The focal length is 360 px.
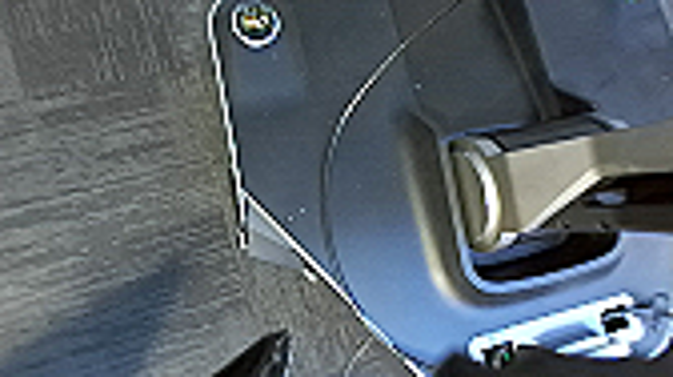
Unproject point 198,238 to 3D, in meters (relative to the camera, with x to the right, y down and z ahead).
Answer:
(-0.245, 0.074, 0.660)

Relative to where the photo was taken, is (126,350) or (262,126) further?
(126,350)

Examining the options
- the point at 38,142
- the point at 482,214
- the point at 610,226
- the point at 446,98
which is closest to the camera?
the point at 610,226

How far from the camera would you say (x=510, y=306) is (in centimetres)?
40.9

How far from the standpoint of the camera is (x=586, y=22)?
49.5 cm

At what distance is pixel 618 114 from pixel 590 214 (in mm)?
299

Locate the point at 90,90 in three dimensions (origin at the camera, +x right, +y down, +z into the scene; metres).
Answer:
(-0.432, -0.194, 0.638)

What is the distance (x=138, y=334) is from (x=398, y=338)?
491 millimetres

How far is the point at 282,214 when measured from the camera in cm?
39.6

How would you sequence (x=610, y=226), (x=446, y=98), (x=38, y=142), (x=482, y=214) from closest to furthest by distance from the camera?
(x=610, y=226), (x=482, y=214), (x=446, y=98), (x=38, y=142)

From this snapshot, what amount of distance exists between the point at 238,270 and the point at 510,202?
0.498 m

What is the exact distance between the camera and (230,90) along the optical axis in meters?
0.407

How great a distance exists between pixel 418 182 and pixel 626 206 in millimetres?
194

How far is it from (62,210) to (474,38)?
727 mm

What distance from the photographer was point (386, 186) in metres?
0.414

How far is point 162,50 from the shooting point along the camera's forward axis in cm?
66.0

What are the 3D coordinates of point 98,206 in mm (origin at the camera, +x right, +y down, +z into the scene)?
(-414, 14, 634)

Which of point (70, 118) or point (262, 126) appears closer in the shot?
point (262, 126)

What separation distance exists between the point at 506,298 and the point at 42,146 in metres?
0.765

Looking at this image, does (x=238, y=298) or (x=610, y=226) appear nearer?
(x=610, y=226)

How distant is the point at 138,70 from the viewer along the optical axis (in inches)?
25.67

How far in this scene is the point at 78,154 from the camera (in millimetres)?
632

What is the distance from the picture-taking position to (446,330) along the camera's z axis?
15.66 inches
